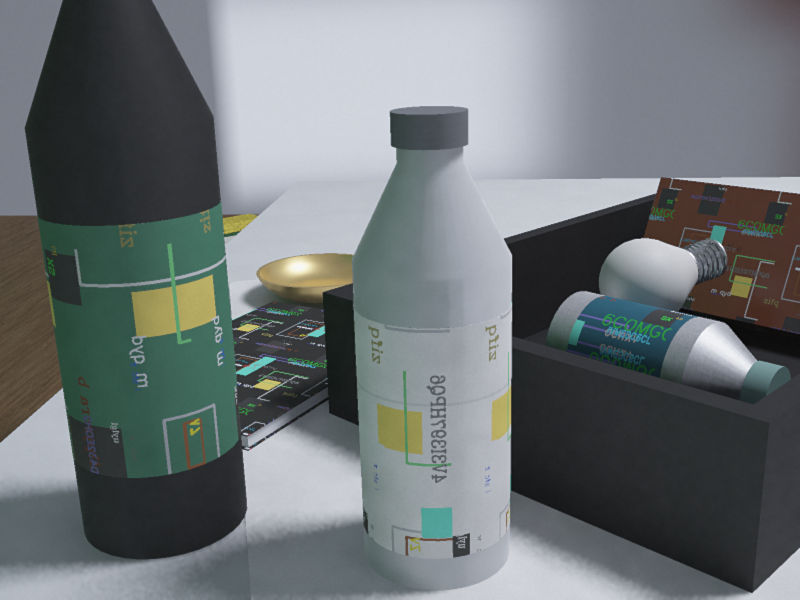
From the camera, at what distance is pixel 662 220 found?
687 mm

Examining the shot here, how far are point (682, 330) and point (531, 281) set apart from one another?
16.8cm

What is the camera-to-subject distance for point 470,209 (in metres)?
0.353

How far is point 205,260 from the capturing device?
39.2 centimetres

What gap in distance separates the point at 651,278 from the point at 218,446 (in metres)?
0.278

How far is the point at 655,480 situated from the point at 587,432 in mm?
36

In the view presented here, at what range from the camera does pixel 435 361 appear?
35.3 centimetres

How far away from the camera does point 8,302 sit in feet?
12.405

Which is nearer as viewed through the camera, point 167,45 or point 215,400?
point 167,45

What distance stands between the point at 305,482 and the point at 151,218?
170mm

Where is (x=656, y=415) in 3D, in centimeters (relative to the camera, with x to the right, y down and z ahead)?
(10.6, 4.8, 38.9)

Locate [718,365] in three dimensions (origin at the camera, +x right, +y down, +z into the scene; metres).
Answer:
(0.164, 0.034, 0.482)

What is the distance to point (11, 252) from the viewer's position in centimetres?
457.2

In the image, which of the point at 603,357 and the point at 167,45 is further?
the point at 603,357

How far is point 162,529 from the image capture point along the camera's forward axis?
1.339 feet

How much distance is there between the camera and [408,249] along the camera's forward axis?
1.139 feet

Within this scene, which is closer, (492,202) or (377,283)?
(377,283)

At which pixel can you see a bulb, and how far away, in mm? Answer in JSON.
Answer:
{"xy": [660, 271], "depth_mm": 553}
